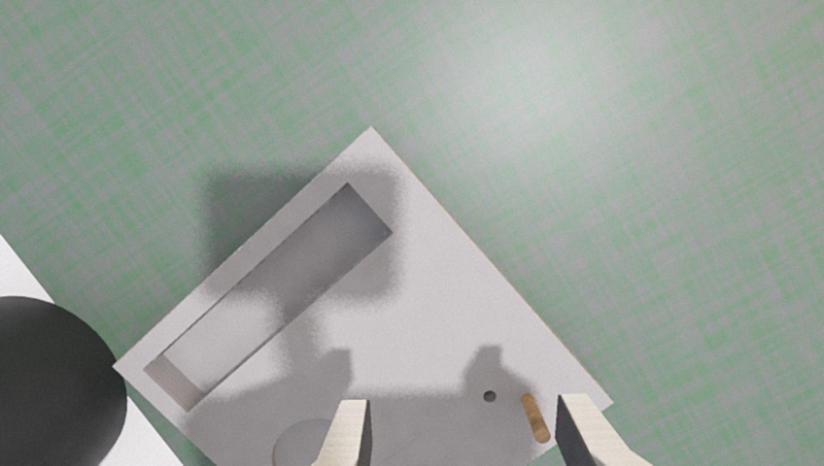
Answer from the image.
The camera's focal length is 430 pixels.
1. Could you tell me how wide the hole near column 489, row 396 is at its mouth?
0.2 inches
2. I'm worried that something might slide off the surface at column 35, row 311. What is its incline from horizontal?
83 deg
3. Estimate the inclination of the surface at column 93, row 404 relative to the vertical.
6 deg
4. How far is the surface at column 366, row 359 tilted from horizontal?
0 deg
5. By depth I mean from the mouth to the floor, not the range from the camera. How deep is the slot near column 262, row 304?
0.5 inches
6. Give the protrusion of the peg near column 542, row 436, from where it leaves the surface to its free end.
0.8 inches
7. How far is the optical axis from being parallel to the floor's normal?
11 deg
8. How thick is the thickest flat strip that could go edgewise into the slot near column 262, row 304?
0.9 inches
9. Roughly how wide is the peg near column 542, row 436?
0.2 inches
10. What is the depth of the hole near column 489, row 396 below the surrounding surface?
0.2 inches
